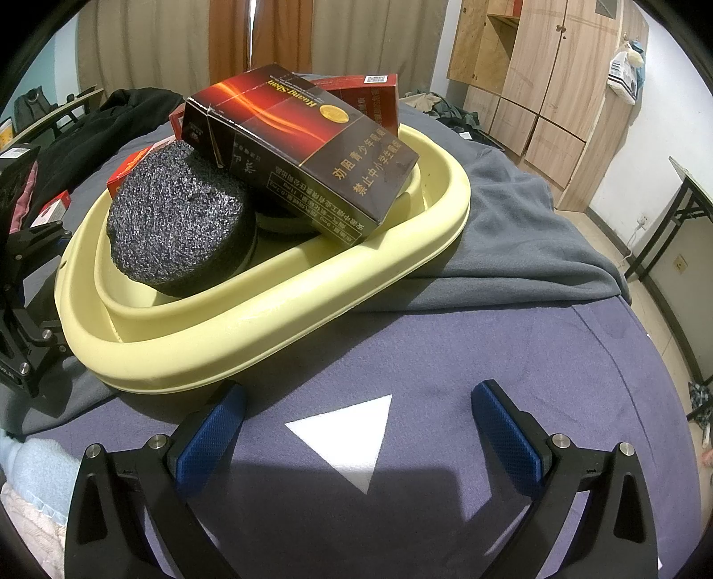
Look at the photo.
pixel (558,184) distance from lens: 1148 mm
pixel (334,490) distance from lens: 79 mm
pixel (443,371) distance from lens: 112 mm
pixel (517,480) distance from lens: 60 mm
pixel (232,111) distance from lens: 70 mm
pixel (128,204) distance from lens: 80 mm
pixel (495,82) / pixel (558,184) distance: 817 mm
